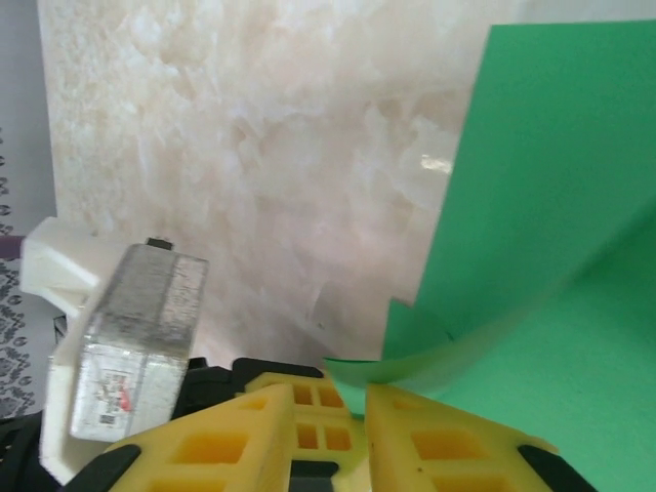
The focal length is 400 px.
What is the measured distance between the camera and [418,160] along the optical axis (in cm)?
14.5

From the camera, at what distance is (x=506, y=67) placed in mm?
121

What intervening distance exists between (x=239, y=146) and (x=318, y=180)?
0.198 feet

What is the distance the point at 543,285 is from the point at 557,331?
0.047ft

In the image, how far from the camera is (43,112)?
451 mm

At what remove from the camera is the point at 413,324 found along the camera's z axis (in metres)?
0.16

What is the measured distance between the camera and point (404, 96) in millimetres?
145

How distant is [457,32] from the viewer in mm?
129

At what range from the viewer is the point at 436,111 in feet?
0.45

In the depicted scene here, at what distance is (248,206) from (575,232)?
15.3 centimetres

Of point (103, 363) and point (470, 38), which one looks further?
point (470, 38)

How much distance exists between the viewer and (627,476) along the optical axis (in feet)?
0.37

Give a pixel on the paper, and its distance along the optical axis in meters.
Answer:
(543, 205), 0.119 meters

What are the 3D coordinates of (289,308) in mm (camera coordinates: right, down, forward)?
(-20, 29, 204)

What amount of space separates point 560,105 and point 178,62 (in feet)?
0.71

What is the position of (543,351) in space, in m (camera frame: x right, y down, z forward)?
(0.066, 0.031, 0.123)

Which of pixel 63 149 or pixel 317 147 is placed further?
pixel 63 149

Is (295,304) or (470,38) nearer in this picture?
(470,38)
